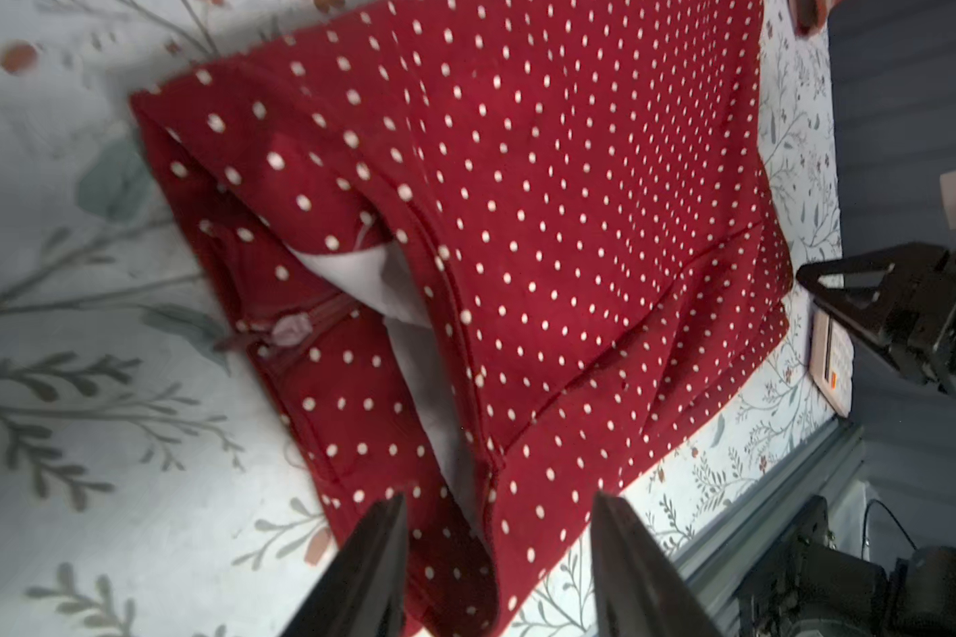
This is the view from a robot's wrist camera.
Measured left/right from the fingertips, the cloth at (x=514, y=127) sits 1.0 centimetres right.
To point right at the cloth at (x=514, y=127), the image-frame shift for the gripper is up.
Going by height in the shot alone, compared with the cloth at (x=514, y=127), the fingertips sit lower.
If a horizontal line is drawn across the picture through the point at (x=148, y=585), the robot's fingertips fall above it.
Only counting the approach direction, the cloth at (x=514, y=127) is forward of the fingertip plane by 14.2 centimetres.
